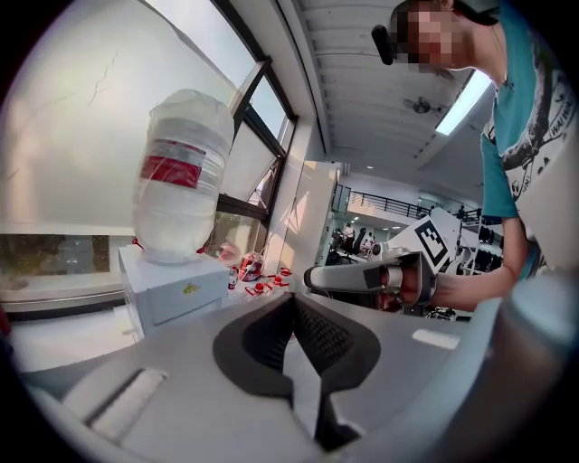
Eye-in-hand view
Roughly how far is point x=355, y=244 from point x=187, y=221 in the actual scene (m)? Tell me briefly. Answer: Point x=355, y=244 and point x=187, y=221 sit about 4.19 m from each other.
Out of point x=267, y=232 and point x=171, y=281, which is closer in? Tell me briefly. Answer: The nearer to the camera, of point x=267, y=232 and point x=171, y=281, is point x=171, y=281.
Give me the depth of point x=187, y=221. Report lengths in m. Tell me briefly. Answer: The distance from the camera to point x=187, y=221 is 0.29 m.
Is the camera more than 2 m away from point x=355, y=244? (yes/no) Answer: Yes.
